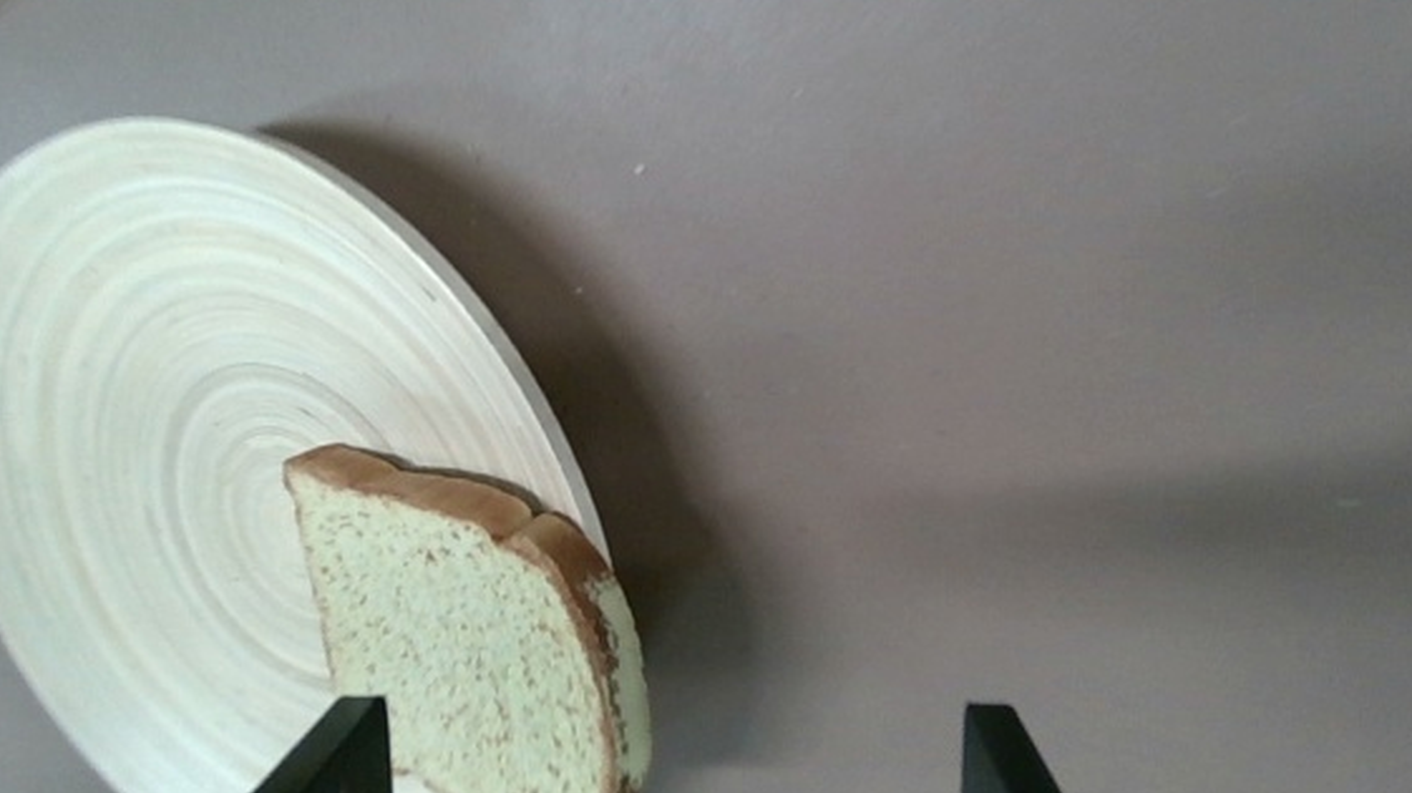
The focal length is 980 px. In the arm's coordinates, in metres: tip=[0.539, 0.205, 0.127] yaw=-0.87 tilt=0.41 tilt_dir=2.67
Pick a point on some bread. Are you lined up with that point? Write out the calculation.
Bread: at (471, 610)
Spot straight below the gripper: (874, 464)
Offset right in the picture ≈ -0.106 m
Offset up in the picture ≈ -0.042 m
Picture right, in the arm's axes = (cos(yaw), sin(yaw)) = (cos(-0.87), sin(-0.87)) = (0.645, -0.764)
Picture up, in the arm's axes = (-sin(yaw), cos(yaw)) = (0.764, 0.645)
Move = offset right * picture right + offset up * picture up = -0.106 * (0.645, -0.764) + (-0.042) * (0.764, 0.645) = (-0.100, 0.054) m
Target = tip + move = (0.539, 0.205) + (-0.100, 0.054) = (0.439, 0.259) m
Distance to move = sqrt((-0.100)^2 + 0.054^2) = 0.114 m
Lined up (within 0.02 m)? 0.114 >= 0.02, so no
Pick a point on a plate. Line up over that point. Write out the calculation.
Plate: at (179, 308)
Spot straight below the gripper: (874, 464)
Offset right in the picture ≈ -0.241 m
Offset up in the picture ≈ 0.033 m
Picture right, in the arm's axes = (cos(yaw), sin(yaw)) = (cos(-0.87), sin(-0.87)) = (0.645, -0.764)
Picture up, in the arm's axes = (-sin(yaw), cos(yaw)) = (0.764, 0.645)
Move = offset right * picture right + offset up * picture up = -0.241 * (0.645, -0.764) + 0.033 * (0.764, 0.645) = (-0.130, 0.205) m
Target = tip + move = (0.539, 0.205) + (-0.130, 0.205) = (0.409, 0.410) m
Distance to move = sqrt((-0.130)^2 + 0.205^2) = 0.243 m
Lined up before the move (within 0.02 m)? 0.243 >= 0.02, so no
